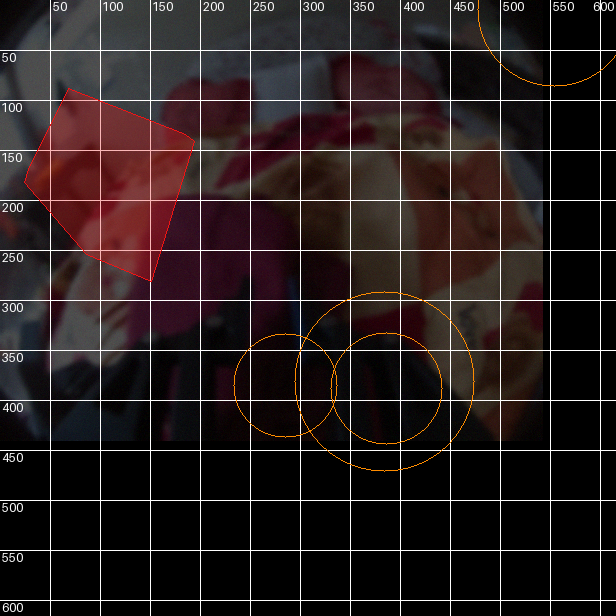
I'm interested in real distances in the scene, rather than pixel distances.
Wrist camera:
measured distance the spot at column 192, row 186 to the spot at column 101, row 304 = 0.280 meters.
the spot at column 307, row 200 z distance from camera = 0.220 meters.
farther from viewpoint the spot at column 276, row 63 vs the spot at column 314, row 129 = The spot at column 276, row 63.
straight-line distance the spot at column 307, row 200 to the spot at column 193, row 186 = 0.208 meters.
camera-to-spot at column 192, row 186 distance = 0.335 meters.
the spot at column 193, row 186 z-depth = 0.333 meters.
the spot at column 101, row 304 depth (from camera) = 0.266 meters.
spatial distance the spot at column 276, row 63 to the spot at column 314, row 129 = 0.525 meters.
